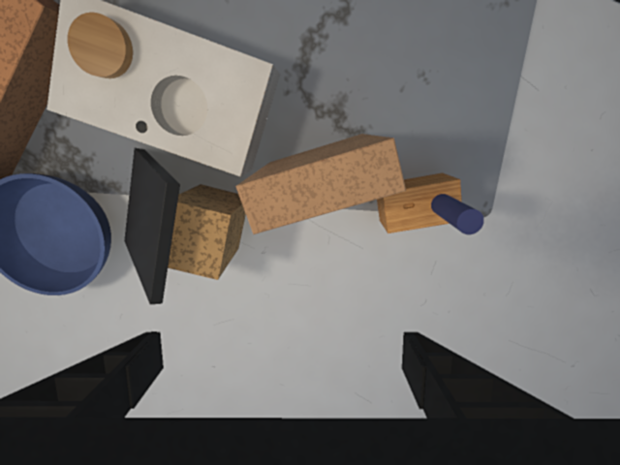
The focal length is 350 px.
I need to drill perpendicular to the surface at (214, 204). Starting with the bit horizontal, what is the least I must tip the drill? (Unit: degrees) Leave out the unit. 0
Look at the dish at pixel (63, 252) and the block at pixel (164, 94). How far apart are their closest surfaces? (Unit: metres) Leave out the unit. 0.065
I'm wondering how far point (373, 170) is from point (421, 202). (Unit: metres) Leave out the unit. 0.129
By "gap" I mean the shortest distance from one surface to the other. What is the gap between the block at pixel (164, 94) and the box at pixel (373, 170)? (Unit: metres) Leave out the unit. 0.015
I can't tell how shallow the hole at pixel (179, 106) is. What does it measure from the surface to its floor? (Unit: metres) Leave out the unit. 0.020
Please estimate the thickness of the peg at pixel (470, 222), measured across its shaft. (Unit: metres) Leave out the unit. 0.019
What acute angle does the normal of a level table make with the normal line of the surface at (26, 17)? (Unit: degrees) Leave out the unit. 0
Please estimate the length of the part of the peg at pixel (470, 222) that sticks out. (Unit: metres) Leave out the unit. 0.062
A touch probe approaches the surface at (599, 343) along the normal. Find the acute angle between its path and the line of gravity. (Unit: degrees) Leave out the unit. 0
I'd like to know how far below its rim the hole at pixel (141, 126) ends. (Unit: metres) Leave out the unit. 0.019
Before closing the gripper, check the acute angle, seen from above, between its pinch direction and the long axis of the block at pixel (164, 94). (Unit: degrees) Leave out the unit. 19
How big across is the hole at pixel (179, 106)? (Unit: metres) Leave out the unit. 0.047
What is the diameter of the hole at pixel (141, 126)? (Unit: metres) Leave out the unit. 0.010
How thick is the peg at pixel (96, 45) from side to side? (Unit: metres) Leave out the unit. 0.044
